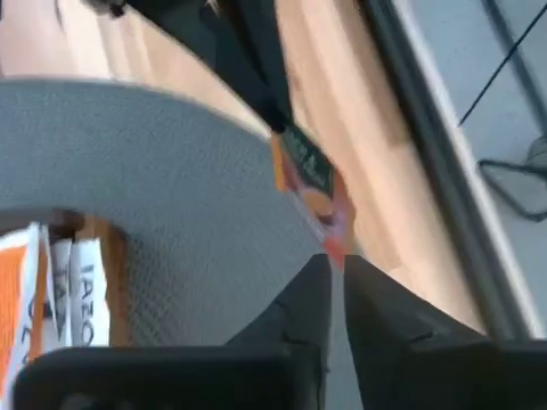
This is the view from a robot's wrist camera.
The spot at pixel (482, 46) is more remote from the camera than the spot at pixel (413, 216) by 1035 mm.
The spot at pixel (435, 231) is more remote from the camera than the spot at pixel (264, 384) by 200 mm.
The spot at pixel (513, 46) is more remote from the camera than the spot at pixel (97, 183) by 1043 mm.
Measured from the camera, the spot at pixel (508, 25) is 1293 mm away.
